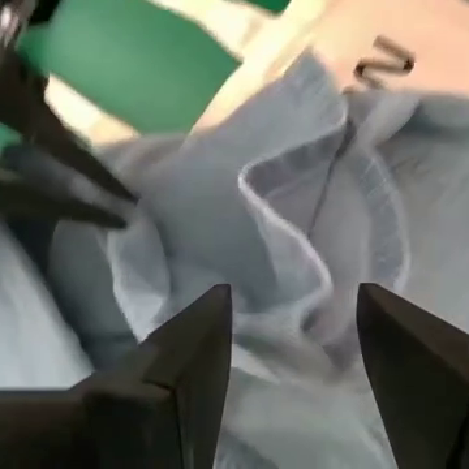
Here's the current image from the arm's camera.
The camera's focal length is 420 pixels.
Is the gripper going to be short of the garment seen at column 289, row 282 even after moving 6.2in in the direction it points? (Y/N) N
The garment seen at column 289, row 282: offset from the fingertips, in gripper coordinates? right by 0.3in; down by 1.7in; forward by 4.0in
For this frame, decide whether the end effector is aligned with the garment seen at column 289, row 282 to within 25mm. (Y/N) N
